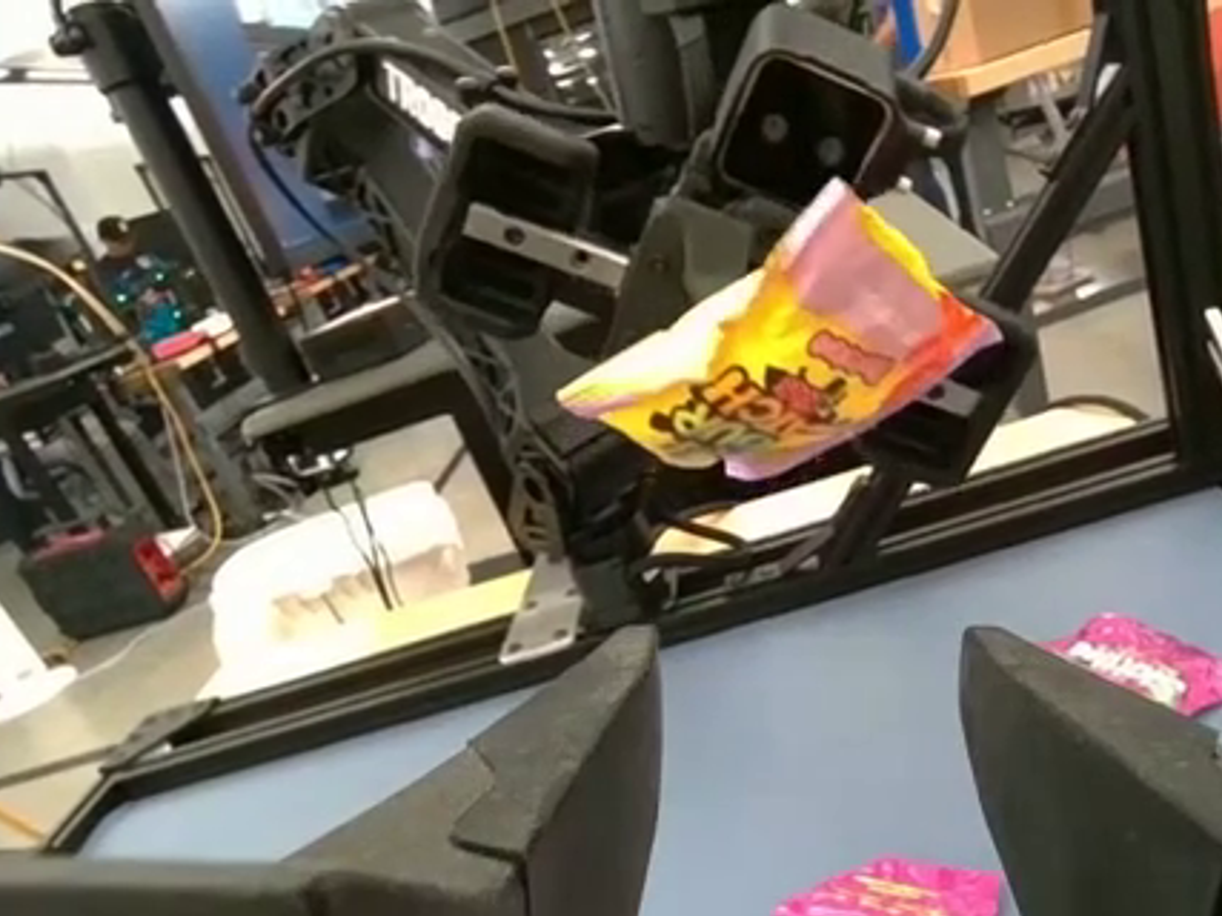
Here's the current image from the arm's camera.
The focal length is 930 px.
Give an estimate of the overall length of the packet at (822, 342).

6.8 centimeters

